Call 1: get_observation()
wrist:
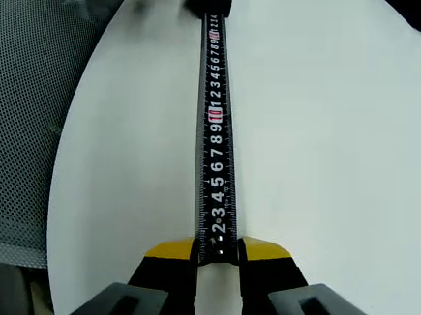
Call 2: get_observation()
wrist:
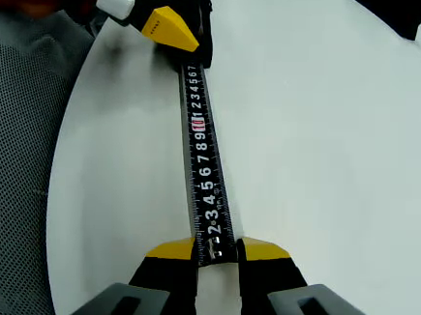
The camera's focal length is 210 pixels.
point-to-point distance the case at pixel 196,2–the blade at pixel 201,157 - 13cm
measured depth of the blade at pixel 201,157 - 14cm
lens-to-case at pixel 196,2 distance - 14cm
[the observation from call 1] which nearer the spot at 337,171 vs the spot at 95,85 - The spot at 337,171
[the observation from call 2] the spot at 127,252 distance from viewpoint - 13cm
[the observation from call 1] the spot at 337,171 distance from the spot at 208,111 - 11cm
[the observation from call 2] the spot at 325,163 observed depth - 15cm
